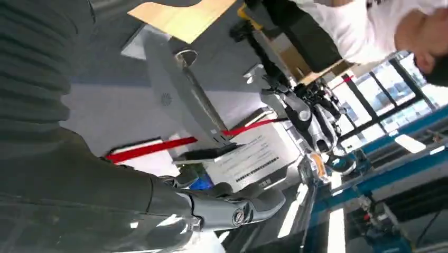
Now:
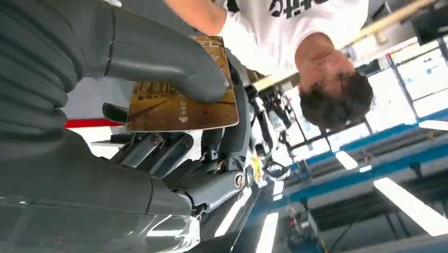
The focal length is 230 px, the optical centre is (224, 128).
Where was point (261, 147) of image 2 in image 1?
[323, 143]
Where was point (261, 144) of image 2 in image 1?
[322, 140]
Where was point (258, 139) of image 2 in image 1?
[318, 136]
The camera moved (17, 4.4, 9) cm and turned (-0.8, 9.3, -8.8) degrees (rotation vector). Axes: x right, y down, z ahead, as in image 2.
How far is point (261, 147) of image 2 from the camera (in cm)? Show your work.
Match in image 1: (323, 143)
Lens distortion: small
Corrected for the turn = (323, 143) rotated by (0.8, -9.3, 8.8) degrees = (278, 150)
Shift in x = 278 - 261 = 17 px
Pixels from centre = 278 - 224 = 54 px
Depth = (focal length * move right - pixels from centre * move ahead) / shift = (230 * 17 - 54 * 9) / 17 = (3910 - 486) / 17 = 3424 / 17 = 201.4 cm
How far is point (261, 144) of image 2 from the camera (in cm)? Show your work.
Match in image 1: (322, 140)
Lens distortion: small
Corrected for the turn = (322, 140) rotated by (0.8, -9.3, 8.8) degrees = (278, 148)
Shift in x = 278 - 261 = 17 px
Pixels from centre = 278 - 224 = 54 px
Depth = (focal length * move right - pixels from centre * move ahead) / shift = (230 * 17 - 54 * 9) / 17 = (3910 - 486) / 17 = 3424 / 17 = 201.4 cm
